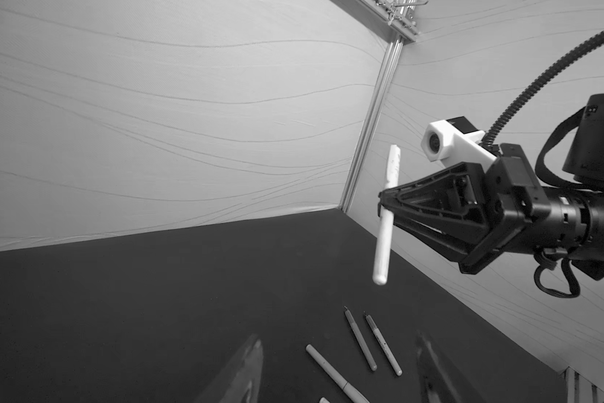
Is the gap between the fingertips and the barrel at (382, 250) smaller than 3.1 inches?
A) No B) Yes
A
